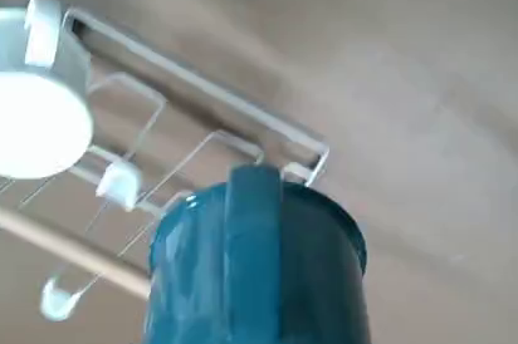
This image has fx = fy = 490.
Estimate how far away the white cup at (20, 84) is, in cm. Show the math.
Physical span ≈ 9.1 cm
Opposite edges: (17, 8), (24, 179)
Span in pixels = sqrt((24 - 17)^2 + (179 - 8)^2) = 171 px
Depth = focal length * physical span / span in pixels = 490 * 9.1 / 171 = 26.1 cm
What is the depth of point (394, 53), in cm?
35.8
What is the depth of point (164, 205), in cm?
45.0
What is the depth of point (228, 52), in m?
0.375
